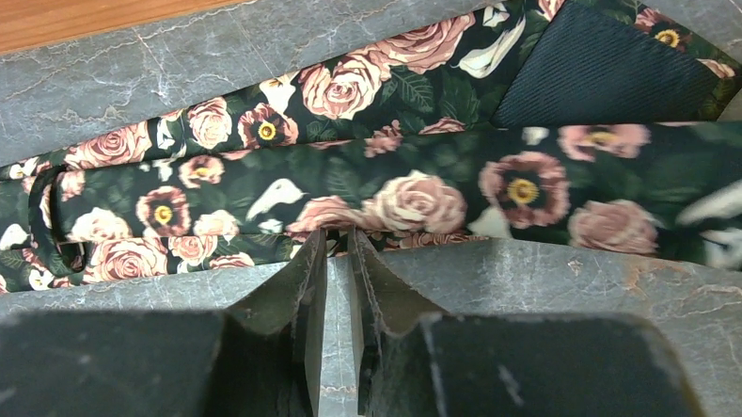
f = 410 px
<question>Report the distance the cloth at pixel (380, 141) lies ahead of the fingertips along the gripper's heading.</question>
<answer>about 2.1 centimetres</answer>
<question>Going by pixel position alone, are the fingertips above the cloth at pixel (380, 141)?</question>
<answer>no</answer>
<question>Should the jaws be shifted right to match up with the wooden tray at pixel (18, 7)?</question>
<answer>no</answer>
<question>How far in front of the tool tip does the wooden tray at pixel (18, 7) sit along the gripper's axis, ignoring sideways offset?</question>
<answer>about 6.8 centimetres</answer>
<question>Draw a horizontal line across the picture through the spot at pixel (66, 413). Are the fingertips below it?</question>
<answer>no</answer>
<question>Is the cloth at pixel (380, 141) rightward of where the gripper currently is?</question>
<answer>yes</answer>
